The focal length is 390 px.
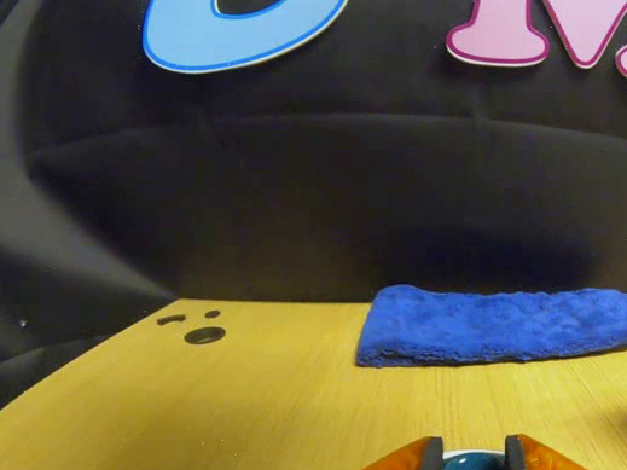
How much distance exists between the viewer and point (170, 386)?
33.8 centimetres

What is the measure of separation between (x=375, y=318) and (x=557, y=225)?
258 millimetres

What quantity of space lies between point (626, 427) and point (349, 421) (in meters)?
0.209

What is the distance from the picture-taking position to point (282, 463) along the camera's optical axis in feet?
0.712

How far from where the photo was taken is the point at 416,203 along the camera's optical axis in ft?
1.428

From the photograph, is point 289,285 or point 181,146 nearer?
point 181,146

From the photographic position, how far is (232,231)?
1.706 ft

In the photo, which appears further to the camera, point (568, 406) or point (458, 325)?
point (458, 325)

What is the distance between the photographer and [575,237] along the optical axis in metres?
0.392

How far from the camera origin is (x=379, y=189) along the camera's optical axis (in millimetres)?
440

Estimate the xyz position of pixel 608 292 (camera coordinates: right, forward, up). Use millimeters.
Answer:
(343, 349, -78)

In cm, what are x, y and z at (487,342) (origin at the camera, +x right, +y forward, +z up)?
(16.5, 33.2, -12.1)

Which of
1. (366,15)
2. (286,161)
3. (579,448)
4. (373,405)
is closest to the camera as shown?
(579,448)

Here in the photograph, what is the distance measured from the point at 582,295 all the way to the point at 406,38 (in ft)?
1.351

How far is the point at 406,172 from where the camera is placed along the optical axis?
423mm

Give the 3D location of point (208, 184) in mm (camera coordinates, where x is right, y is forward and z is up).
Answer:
(-143, 492, 74)

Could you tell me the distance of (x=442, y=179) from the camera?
415 mm

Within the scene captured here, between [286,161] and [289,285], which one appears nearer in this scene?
[286,161]

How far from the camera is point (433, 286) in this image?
0.475 metres

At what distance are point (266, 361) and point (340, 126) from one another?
0.298m

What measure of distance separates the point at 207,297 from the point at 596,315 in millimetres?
548

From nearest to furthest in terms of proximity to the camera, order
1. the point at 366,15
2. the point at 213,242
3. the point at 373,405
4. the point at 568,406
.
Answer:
the point at 568,406 → the point at 373,405 → the point at 366,15 → the point at 213,242

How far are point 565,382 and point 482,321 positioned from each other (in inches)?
5.44
